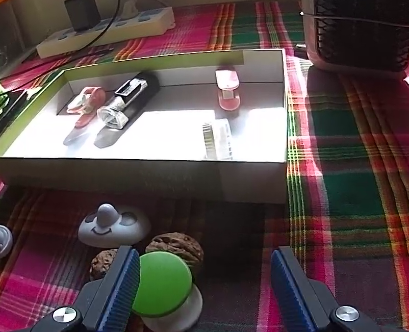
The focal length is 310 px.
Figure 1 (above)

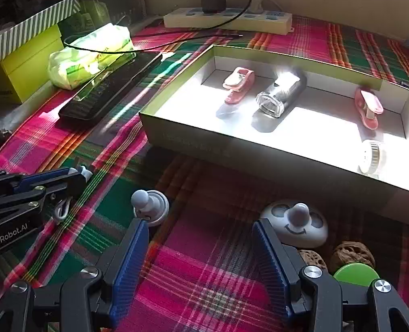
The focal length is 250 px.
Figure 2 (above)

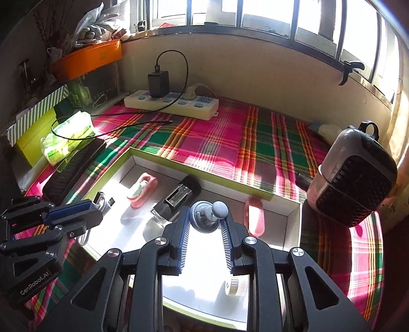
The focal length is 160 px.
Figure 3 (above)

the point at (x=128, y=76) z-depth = 17.4 in
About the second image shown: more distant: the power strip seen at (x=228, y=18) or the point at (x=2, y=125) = the power strip seen at (x=228, y=18)
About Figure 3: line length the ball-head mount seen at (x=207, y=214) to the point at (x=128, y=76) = 22.4 in
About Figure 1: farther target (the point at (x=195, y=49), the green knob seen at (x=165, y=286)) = the point at (x=195, y=49)
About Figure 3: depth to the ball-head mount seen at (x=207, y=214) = 4.2 in
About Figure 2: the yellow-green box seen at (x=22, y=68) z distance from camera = 12.6 in
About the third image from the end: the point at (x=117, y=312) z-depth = 3.3 in
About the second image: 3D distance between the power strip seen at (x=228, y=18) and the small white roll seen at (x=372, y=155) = 14.4 in
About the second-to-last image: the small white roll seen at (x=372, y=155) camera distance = 6.2 in
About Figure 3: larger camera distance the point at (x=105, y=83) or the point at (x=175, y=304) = the point at (x=105, y=83)
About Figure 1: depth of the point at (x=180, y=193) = 7.8 in
